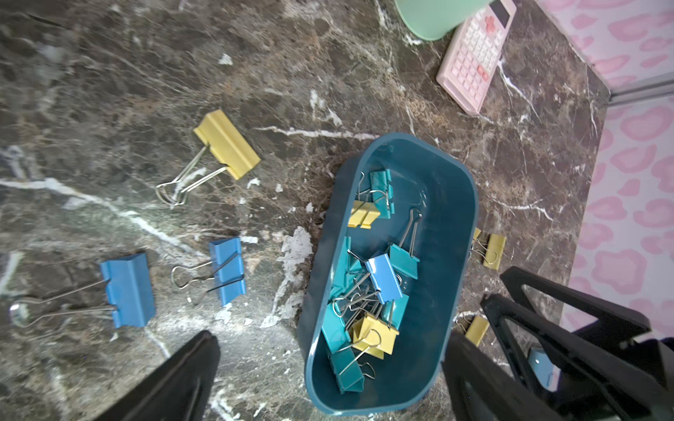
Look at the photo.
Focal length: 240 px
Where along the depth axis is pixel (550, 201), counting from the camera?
About 45.5cm
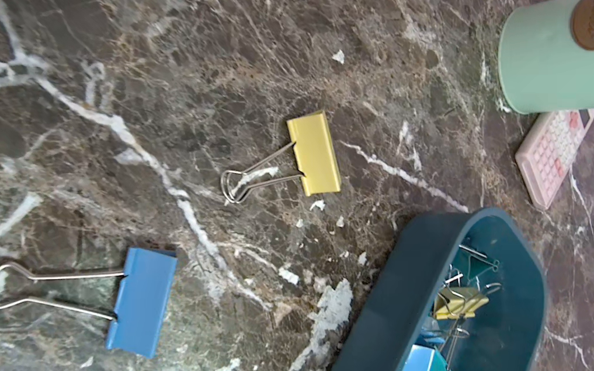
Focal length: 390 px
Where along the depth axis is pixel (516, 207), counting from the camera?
About 42.8cm
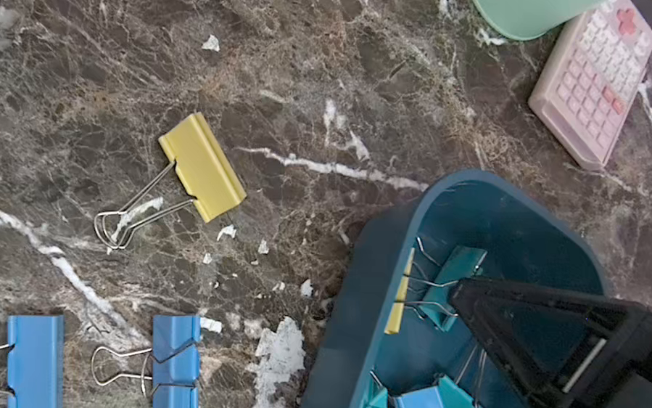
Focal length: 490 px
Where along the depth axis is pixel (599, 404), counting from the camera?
About 24.4cm
